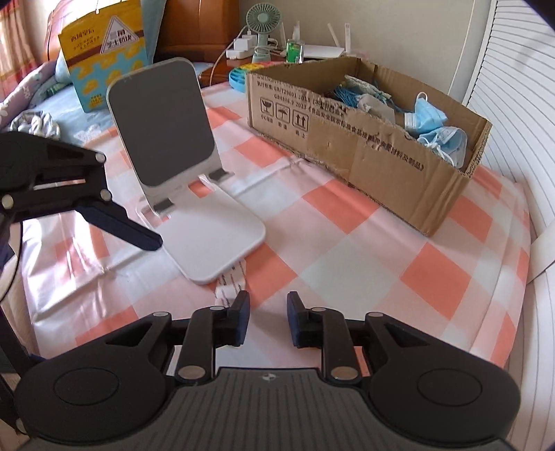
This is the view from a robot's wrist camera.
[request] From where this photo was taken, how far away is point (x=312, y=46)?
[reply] I'd say 71.2 centimetres.
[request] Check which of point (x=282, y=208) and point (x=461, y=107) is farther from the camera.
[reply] It would be point (x=461, y=107).
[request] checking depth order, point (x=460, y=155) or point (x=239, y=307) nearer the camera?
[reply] I'd say point (x=239, y=307).
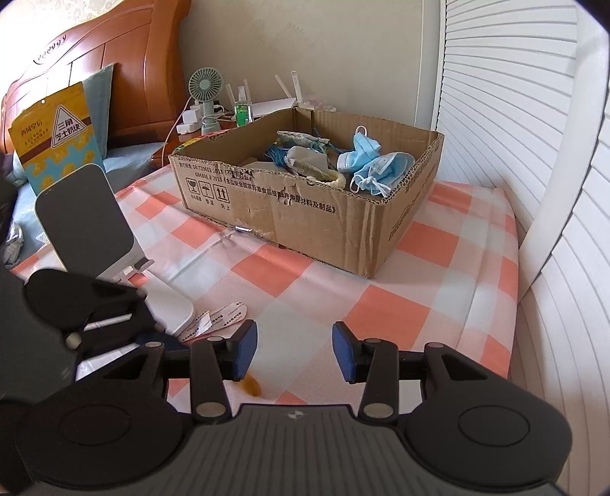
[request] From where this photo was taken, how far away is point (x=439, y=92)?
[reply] I'd say 69.7 centimetres.
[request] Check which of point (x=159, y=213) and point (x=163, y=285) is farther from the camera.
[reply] It would be point (x=159, y=213).
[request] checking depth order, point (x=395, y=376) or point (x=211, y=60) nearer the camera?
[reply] I'd say point (x=395, y=376).
